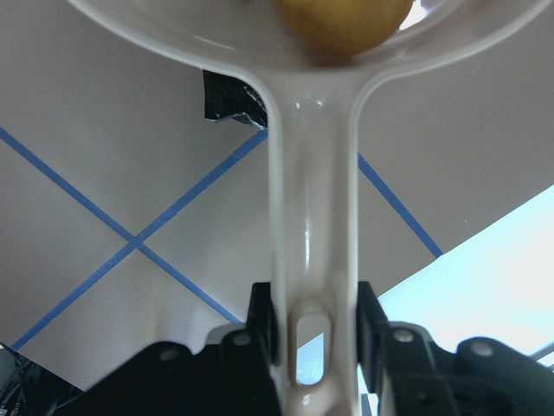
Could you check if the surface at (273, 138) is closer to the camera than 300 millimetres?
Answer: yep
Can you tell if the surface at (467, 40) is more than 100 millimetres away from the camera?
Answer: yep
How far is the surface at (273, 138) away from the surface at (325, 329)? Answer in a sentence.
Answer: The vector from the surface at (273, 138) to the surface at (325, 329) has a length of 71 millimetres.
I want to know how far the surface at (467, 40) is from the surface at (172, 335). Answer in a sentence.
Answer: In the real scene, the surface at (467, 40) and the surface at (172, 335) are separated by 456 millimetres, point to point.
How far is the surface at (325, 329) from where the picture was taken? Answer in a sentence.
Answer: From the lens, the surface at (325, 329) is about 146 millimetres away.
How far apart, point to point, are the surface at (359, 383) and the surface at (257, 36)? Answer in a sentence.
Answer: Measured point to point, the surface at (359, 383) and the surface at (257, 36) are 155 millimetres apart.
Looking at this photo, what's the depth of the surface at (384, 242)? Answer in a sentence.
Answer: The image puts the surface at (384, 242) at a depth of 449 millimetres.
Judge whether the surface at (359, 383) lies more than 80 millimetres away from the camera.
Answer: yep
